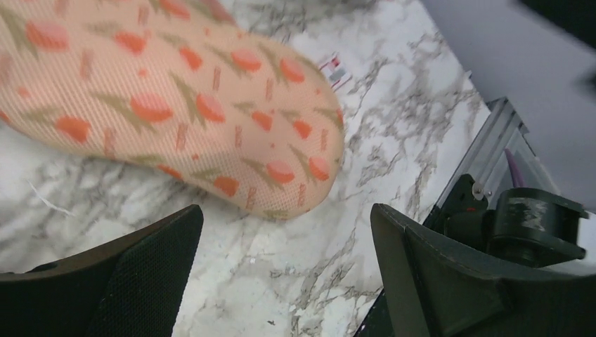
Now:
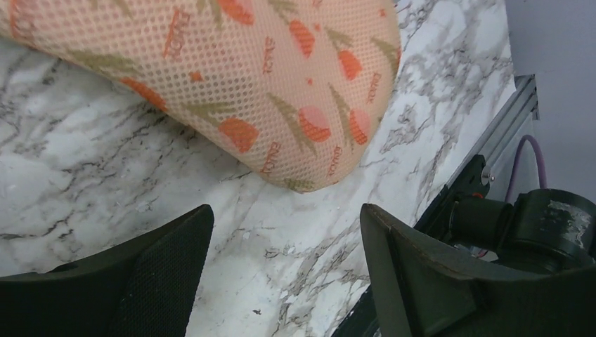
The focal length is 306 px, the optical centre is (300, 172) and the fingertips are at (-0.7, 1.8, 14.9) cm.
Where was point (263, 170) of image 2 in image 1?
[247, 206]
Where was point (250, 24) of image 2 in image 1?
[223, 121]
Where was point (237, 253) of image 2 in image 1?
[247, 275]
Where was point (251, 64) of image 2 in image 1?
[226, 143]
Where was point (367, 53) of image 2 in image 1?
[314, 118]
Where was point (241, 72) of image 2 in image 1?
[221, 148]
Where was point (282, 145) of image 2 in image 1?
[257, 188]
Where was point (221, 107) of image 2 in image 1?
[212, 171]
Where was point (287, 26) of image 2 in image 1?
[249, 116]
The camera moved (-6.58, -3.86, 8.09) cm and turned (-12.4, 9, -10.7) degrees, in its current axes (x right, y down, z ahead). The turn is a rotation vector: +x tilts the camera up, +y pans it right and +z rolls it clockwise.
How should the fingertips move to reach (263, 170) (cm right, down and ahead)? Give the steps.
In image 1: (247, 206)
Lens distortion: small
Without the rotation = (247, 206) rotated by (12.4, -9, 10.7) degrees = (196, 124)
Shift in x = 196 - 263 = -67 px
Pixels from centre = 196 - 300 = -104 px
Depth = (focal length · move right - pixels from centre · move ahead) / shift = (306 · (-6.58) - (-104) · 8.09) / (-67) = (-2013.48 - (-841.36)) / (-67) = -1172.12 / (-67) = 17.5 cm
Right of the camera = (x - centre x) · depth / focal length = (263 - 300) · 17.5 / 306 = -2.1 cm
Down from the camera = (y - centre y) · depth / focal length = (170 - 172) · 17.5 / 306 = -0.1 cm
From the fingertips = (right, down, depth) - fingertips = (-2.1, -0.1, 17.5) - (-0.7, 1.8, 14.9) = (-1.4, -1.9, 2.6) cm
Between the fingers? no
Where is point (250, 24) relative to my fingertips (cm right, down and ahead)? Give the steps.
In image 1: (223, 121)
Lens distortion: small
Without the rotation = (223, 121) rotated by (12.4, -9, 10.7) degrees = (181, 24)
Shift in x = 181 - 250 = -69 px
Pixels from centre = 181 - 300 = -119 px
Depth = (focal length · move right - pixels from centre · move ahead) / shift = (306 · (-6.58) - (-119) · 8.09) / (-69) = (-2013.48 - (-962.71)) / (-69) = -1050.77 / (-69) = 15.2 cm
Right of the camera = (x - centre x) · depth / focal length = (250 - 300) · 15.2 / 306 = -2.5 cm
Down from the camera = (y - centre y) · depth / focal length = (24 - 172) · 15.2 / 306 = -7.4 cm
From the fingertips = (right, down, depth) - fingertips = (-2.5, -7.4, 15.2) - (-0.7, 1.8, 14.9) = (-1.8, -9.2, 0.3) cm
Between the fingers? no
